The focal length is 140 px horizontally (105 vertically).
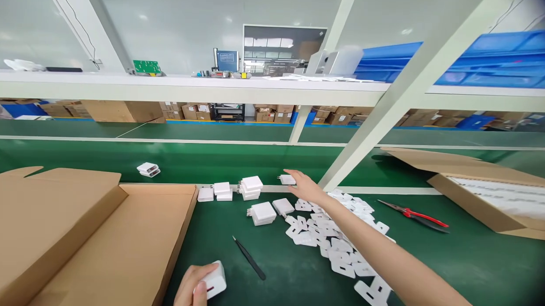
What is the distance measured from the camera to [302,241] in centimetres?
39.3

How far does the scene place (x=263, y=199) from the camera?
1.618ft

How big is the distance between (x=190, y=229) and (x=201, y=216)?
0.05 m

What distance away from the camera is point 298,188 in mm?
427

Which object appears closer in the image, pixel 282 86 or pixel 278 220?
pixel 282 86

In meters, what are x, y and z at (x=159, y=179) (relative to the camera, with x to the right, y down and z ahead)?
(-1.104, 0.352, 1.178)

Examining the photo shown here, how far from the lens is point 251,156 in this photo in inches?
42.77

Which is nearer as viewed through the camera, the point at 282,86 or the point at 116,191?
the point at 282,86

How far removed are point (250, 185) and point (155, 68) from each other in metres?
0.44

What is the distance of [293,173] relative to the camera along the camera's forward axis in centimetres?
47.2

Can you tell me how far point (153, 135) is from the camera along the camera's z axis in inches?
46.11

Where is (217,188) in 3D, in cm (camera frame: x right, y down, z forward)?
(-18.9, 16.0, 45.0)

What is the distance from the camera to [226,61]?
7.686 feet

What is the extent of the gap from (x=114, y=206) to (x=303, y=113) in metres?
0.92

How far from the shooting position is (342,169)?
479 mm

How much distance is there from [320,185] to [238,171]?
785 mm

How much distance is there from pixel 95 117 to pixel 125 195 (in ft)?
3.95

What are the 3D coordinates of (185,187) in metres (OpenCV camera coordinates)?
(-0.286, 0.154, 0.414)

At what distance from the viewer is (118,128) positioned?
0.95 m

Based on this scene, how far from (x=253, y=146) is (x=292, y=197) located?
2.000 ft
